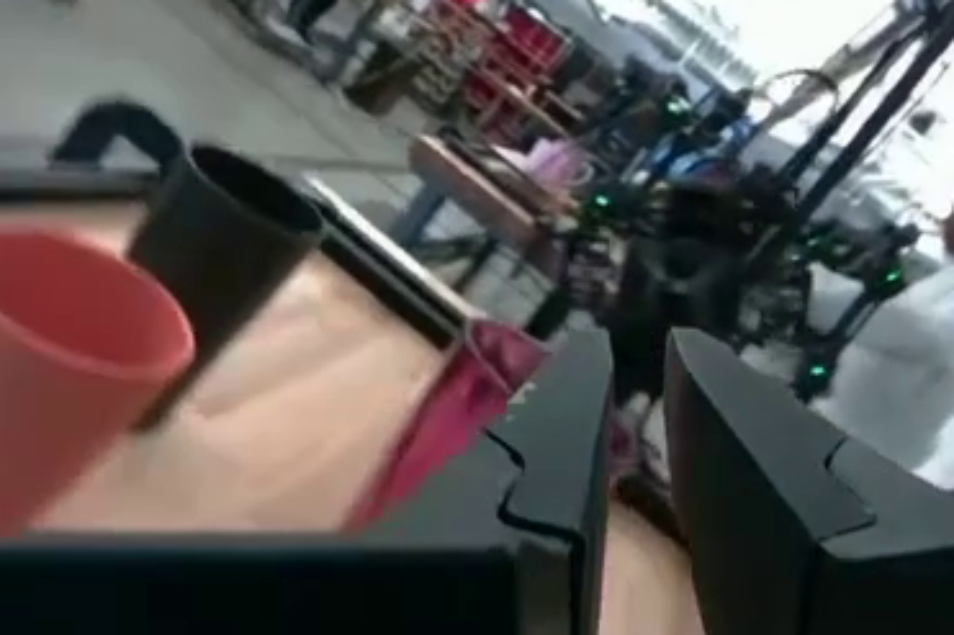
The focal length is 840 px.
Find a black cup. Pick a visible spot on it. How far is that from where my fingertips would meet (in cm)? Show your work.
Where the fingertips would meet: pixel (651, 372), depth ~ 11.0 cm
Black cup: pixel (222, 245), depth ~ 36.9 cm
Forward = object depth - fingertip depth = 36.9 - 11.0 = 25.9 cm
Right of the fingertips ~ -16.6 cm
Down from the fingertips ~ -1.1 cm
Total distance = sqrt(forward**2 + right**2 + down**2) = sqrt(25.9**2 + (-16.6)**2 + (-1.1)**2) = 30.8 cm
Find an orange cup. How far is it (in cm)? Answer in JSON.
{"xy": [3, 394], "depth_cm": 24.5}
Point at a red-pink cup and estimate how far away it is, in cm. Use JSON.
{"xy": [446, 417], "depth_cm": 31.9}
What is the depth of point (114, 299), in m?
0.312
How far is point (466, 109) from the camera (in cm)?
526.9
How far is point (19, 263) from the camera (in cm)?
29.0
